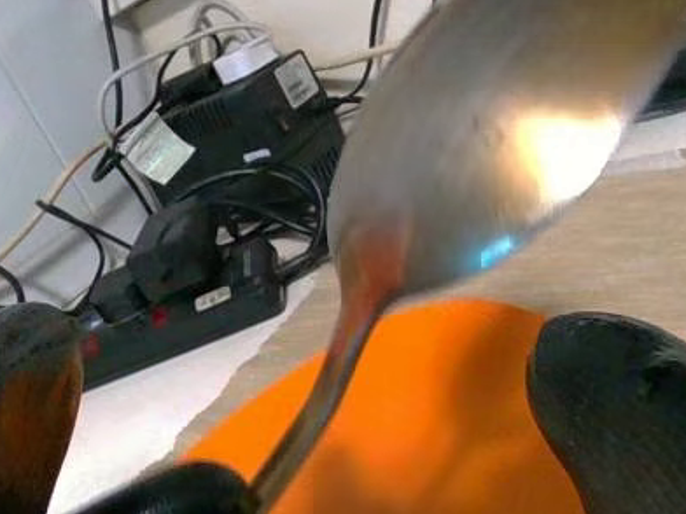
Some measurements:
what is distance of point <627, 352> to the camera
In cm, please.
Looking through the camera, point <627, 352> is about 8.4 cm away.
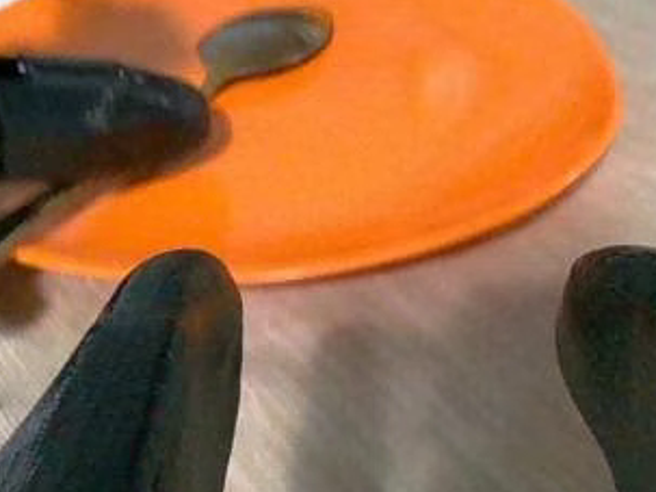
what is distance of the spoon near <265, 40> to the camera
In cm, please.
Looking through the camera, the spoon near <265, 40> is about 29.8 cm away.
